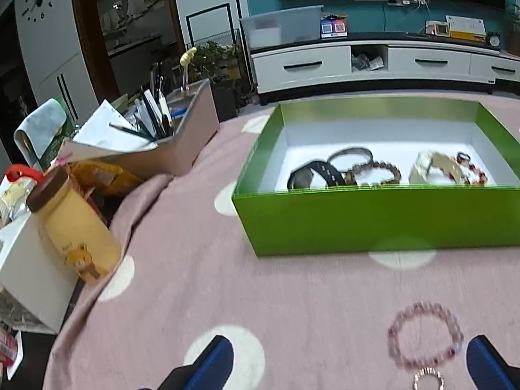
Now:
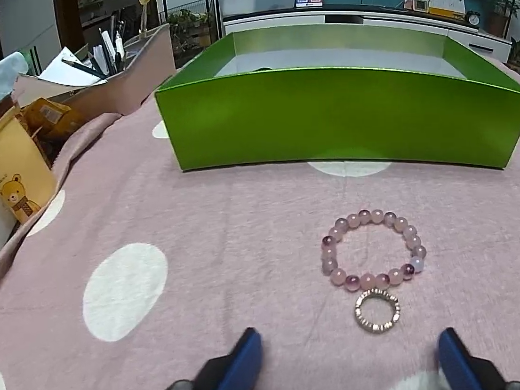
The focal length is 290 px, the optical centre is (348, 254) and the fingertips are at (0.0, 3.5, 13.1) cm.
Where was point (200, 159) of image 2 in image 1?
[273, 249]
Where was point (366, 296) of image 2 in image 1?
[421, 375]
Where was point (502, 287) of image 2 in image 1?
[519, 358]
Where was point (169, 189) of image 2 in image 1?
[248, 275]
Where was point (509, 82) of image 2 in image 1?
out of view
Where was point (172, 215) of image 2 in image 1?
[257, 303]
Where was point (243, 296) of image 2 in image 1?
[331, 375]
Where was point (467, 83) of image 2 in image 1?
[499, 190]
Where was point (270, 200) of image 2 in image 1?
[341, 294]
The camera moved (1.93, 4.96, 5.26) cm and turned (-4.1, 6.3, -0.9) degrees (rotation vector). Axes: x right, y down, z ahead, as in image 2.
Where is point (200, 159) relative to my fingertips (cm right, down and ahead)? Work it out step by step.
Match in image 1: (273, 249)
Lens distortion: too large to triangulate
Estimated depth ≈ 19.2 cm
Right of the camera ≈ -11.3 cm
Down from the camera ≈ -7.3 cm
Offset = (right, down, depth) - fingertips = (-11.3, -7.3, 19.2) - (0.0, 3.5, 13.1) = (-11.3, -10.8, 6.1) cm
Between the fingers? no
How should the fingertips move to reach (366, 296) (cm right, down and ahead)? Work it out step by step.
Match in image 1: (421, 375)
Lens distortion: too large to triangulate
Estimated depth ≈ 14.2 cm
Right of the camera = (x - centre x) · depth / focal length = (366 - 348) · 14.2 / 290 = 0.9 cm
Down from the camera = (y - centre y) · depth / focal length = (296 - 254) · 14.2 / 290 = 2.1 cm
Offset = (right, down, depth) - fingertips = (0.9, 2.1, 14.2) - (0.0, 3.5, 13.1) = (0.9, -1.4, 1.1) cm
Between the fingers? maybe
